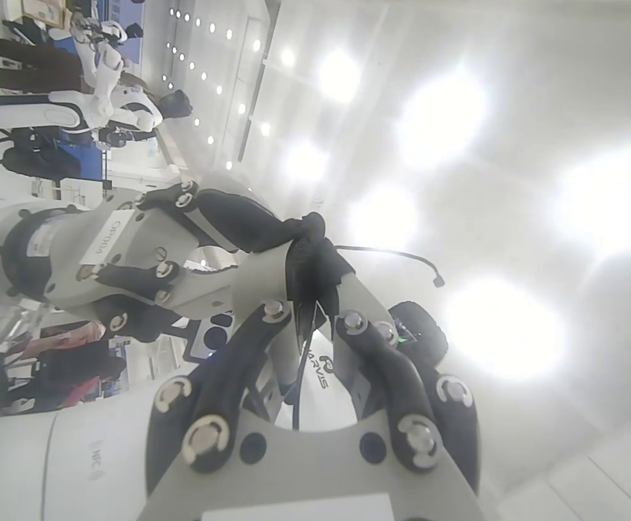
[request] Where along the depth axis is point x=560, y=501, counting from the camera?
[reply] 3.24 m
[request] Is point x=587, y=381 nearer the camera than point x=10, y=102 is?
[reply] no
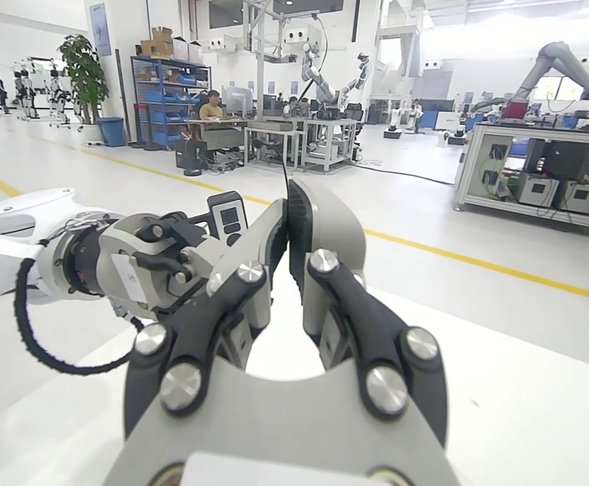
[request] Where along the depth axis is point x=300, y=116, counting from the camera?
[reply] 3.84 m
[request] Is the white table near x=529, y=442 nearer the camera than the framed workbench near x=549, y=169 is?
[reply] yes
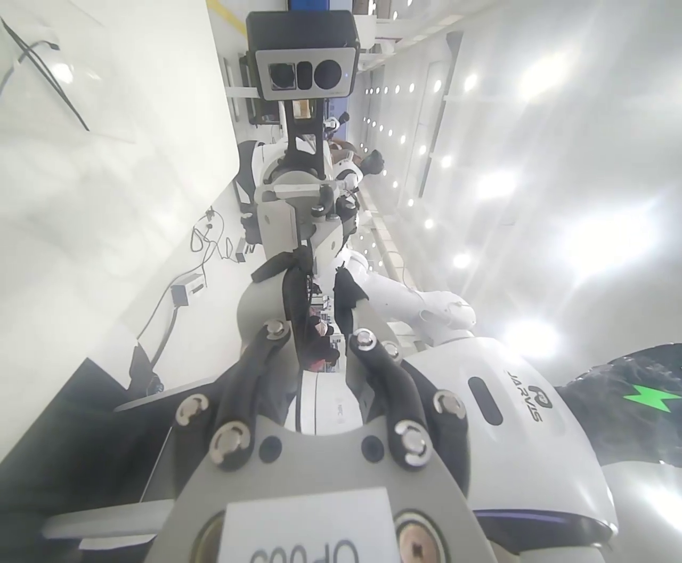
[request] Where along the depth axis is point x=82, y=182, counting from the camera?
[reply] 0.23 m
[request] Is point x=587, y=227 nearer the camera than point x=61, y=351 is?
[reply] no
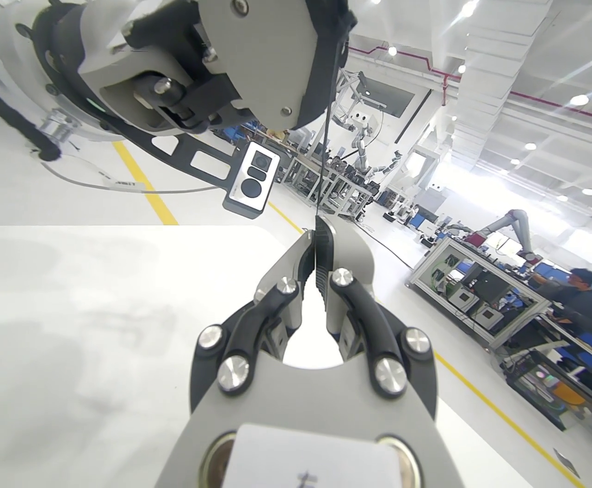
[request] Where along the depth axis is point x=461, y=231, counting from the camera?
[reply] 4.12 m
[request] Is point x=341, y=200 nearer the camera than point x=388, y=360 is?
[reply] no
